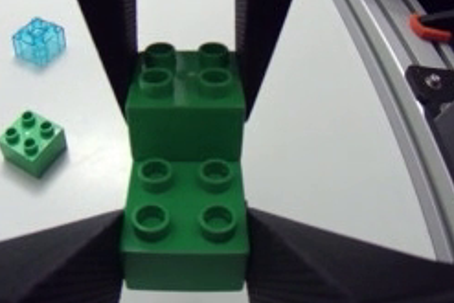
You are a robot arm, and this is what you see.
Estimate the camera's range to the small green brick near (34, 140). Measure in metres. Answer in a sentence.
The small green brick near (34, 140) lies at roughly 0.243 metres from the camera.
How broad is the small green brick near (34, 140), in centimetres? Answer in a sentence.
The width of the small green brick near (34, 140) is 3.6 centimetres.
